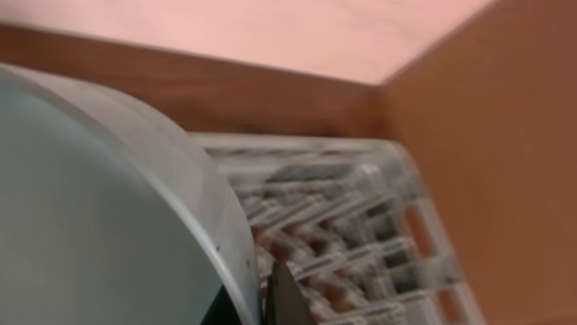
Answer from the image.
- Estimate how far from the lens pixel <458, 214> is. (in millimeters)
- It's roughly 644 mm from the lens.
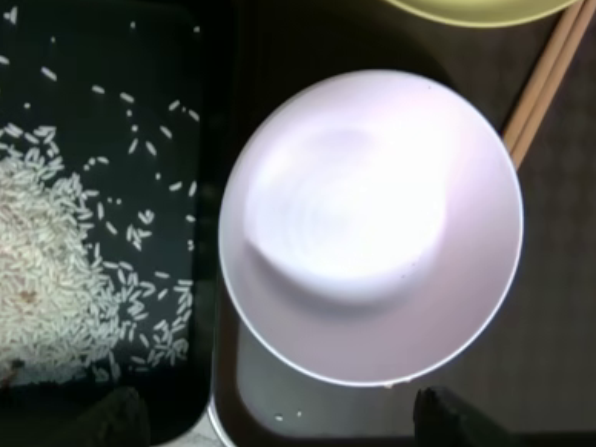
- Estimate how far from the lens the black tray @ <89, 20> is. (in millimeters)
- It's roughly 202 mm from the lens.
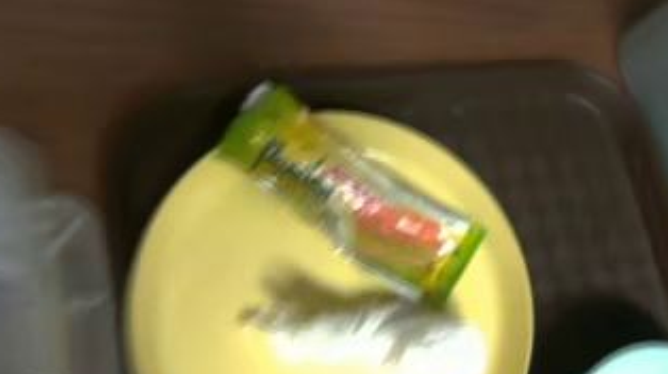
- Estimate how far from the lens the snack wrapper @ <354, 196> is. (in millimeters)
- It's roughly 332 mm from the lens.
